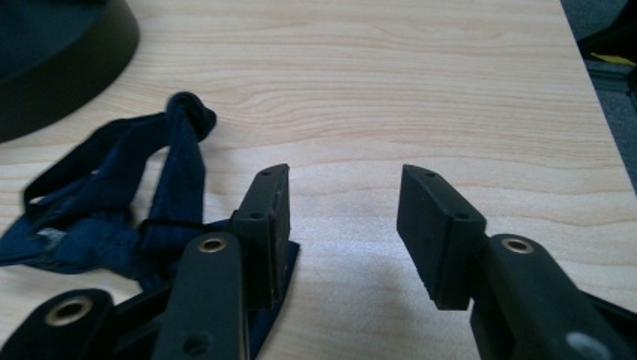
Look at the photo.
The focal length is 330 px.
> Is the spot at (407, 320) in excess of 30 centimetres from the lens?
No
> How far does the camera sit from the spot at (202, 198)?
12.8 centimetres
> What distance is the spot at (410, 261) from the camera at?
12.7 centimetres
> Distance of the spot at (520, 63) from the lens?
18.5 centimetres
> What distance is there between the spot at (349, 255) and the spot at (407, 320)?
3.1 centimetres
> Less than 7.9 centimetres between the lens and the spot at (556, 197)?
No
